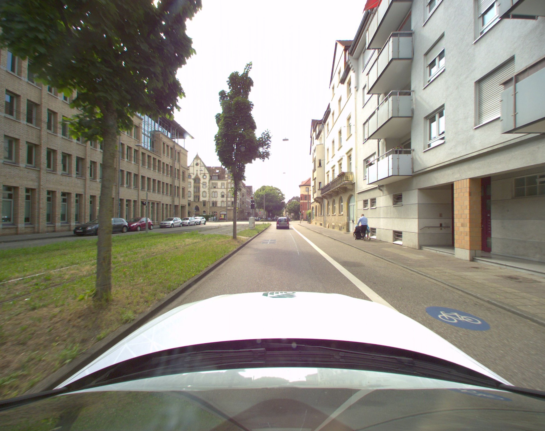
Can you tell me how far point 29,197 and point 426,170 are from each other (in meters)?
27.5

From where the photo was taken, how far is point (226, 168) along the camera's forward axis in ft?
42.2

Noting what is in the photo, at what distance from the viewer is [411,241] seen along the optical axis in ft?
32.8

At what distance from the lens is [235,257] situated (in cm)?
770

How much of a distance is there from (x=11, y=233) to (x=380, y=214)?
26291 mm

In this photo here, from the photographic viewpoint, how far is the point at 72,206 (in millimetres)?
19174

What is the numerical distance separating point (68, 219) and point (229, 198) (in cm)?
6030

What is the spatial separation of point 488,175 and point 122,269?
11468 mm

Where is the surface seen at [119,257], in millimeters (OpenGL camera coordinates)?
(-5768, -1561, -7490)

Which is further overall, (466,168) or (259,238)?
(259,238)

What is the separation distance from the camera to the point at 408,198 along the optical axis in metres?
10.3

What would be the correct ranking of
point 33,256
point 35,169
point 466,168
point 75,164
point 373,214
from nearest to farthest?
point 466,168, point 33,256, point 373,214, point 35,169, point 75,164

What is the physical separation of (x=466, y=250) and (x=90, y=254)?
13699mm

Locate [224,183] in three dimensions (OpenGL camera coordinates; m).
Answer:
(-20.22, 11.97, -79.48)

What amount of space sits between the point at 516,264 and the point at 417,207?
424cm

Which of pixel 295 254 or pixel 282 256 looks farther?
pixel 295 254

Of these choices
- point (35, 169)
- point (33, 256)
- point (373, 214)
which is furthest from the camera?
point (35, 169)

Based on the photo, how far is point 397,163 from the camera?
9.88 metres

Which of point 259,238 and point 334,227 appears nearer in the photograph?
point 259,238

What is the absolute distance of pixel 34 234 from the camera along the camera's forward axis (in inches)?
625

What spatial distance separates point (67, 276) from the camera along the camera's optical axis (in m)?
5.15

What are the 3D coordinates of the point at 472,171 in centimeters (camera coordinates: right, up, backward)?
(658, 141, -684)

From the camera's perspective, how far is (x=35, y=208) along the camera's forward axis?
16.4 m
